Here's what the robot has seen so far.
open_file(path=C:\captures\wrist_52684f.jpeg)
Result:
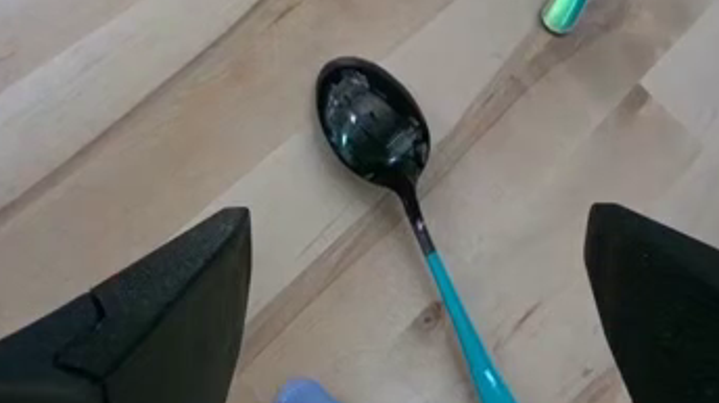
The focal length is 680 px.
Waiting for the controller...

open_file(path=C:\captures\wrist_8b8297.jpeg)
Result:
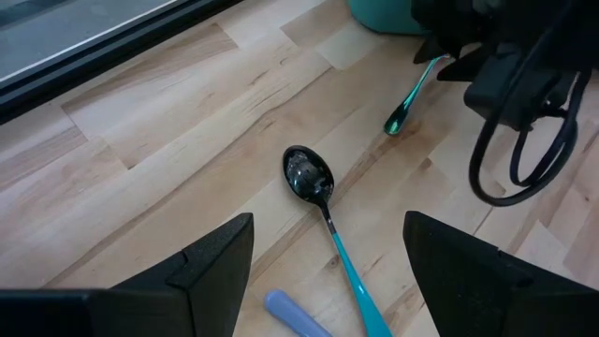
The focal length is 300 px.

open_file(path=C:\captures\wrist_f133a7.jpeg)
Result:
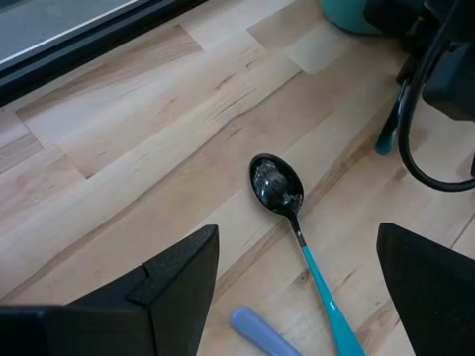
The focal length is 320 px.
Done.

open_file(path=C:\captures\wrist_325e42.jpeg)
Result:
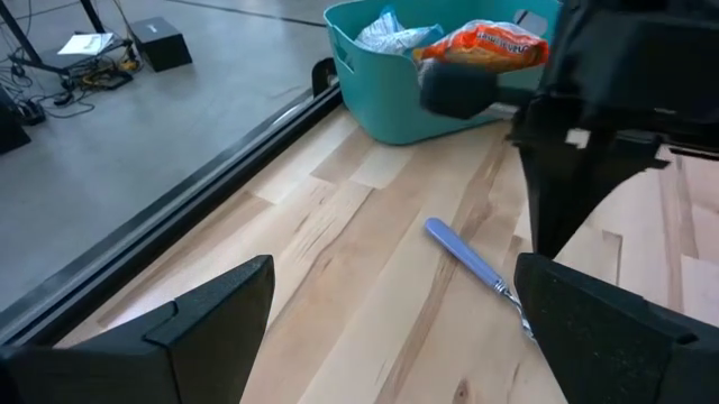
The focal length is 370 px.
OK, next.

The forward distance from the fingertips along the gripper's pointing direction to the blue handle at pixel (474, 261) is 17.4 centimetres.
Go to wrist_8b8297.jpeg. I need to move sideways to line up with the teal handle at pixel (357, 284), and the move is 3.7 centimetres to the right.
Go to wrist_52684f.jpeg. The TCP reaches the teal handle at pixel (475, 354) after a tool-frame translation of 3.4 centimetres to the right, 12.1 centimetres down and 11.8 centimetres forward.
